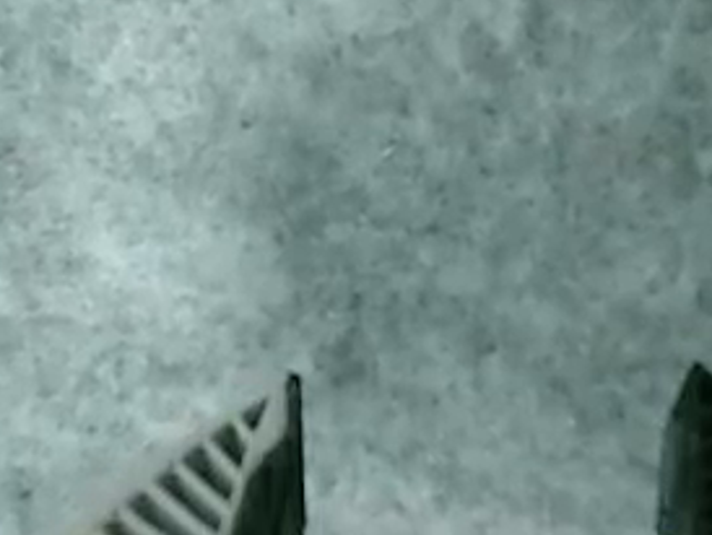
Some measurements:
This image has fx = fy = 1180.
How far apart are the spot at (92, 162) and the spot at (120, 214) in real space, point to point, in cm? 0.7 cm
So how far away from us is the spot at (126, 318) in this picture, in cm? 14.7 cm
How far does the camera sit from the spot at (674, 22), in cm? 13.1 cm
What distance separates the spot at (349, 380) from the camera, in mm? 145 mm
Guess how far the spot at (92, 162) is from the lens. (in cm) 14.4 cm
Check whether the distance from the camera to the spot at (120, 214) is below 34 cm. yep
